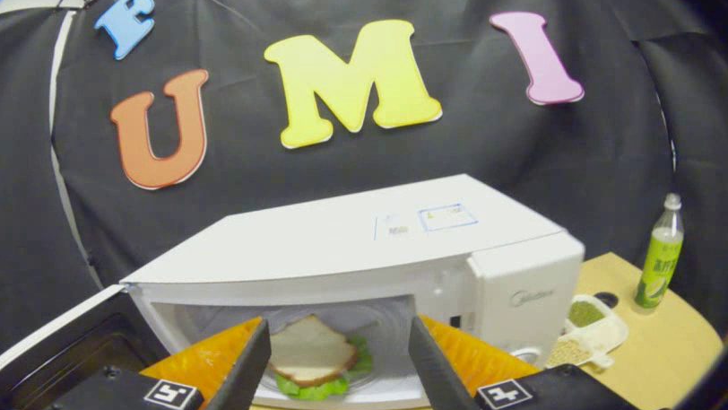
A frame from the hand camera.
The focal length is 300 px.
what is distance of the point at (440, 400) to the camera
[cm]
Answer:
8.6
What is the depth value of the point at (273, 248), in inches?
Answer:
11.3
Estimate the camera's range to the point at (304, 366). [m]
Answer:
0.307
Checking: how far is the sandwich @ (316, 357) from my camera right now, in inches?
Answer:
12.6
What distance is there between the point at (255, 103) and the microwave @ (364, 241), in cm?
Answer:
48.2
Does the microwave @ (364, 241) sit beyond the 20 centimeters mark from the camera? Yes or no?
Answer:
Yes.
